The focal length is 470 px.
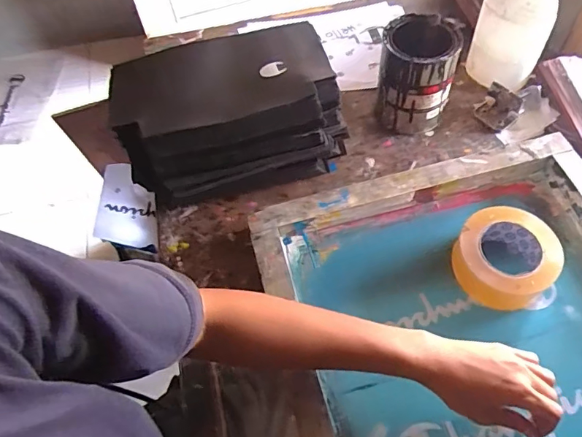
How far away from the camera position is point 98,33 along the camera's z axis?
5.755 ft

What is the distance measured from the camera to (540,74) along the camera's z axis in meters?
0.744

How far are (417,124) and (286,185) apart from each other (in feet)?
0.742

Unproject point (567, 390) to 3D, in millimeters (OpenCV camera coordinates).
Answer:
(312, 194, 512)

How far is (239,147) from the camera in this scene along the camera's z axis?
0.606m

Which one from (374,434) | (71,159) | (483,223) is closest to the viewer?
(374,434)

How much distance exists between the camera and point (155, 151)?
0.585m

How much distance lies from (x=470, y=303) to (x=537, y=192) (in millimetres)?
210

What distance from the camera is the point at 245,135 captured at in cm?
59.7

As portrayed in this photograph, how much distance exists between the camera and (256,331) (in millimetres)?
447

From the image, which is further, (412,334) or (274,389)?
(274,389)

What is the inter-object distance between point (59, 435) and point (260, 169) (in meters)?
0.426

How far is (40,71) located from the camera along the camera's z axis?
5.682ft

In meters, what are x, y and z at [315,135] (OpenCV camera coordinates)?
(0.034, -0.110, 0.624)

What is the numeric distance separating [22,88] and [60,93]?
0.132 m

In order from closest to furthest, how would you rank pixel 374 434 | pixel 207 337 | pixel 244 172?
pixel 207 337, pixel 374 434, pixel 244 172

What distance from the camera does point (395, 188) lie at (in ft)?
2.079

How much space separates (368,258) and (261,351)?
232mm

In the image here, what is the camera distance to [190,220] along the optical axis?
673 millimetres

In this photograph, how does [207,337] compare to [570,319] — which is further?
[570,319]

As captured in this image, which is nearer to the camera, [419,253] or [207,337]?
[207,337]

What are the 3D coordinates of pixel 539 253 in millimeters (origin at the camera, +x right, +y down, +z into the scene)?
(313, 44, 573)

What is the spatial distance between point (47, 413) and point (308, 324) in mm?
248
